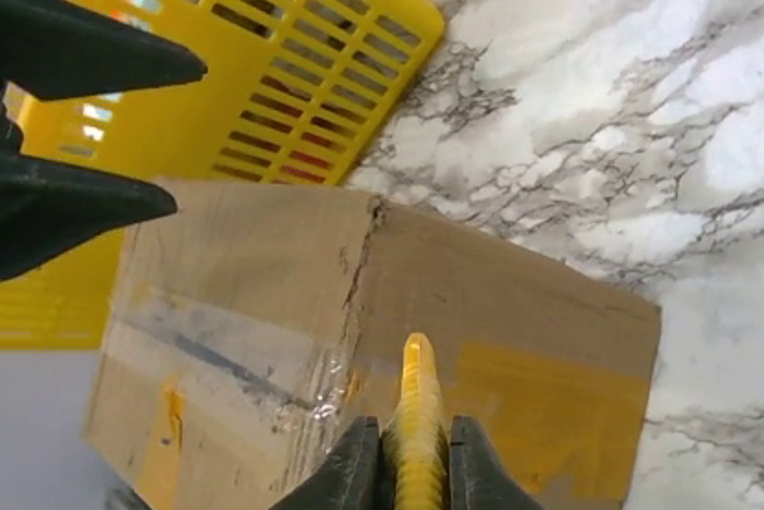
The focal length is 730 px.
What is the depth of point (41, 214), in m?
0.221
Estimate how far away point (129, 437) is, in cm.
36.8
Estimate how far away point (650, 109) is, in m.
0.380
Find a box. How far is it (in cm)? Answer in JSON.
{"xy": [269, 302], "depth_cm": 27.9}
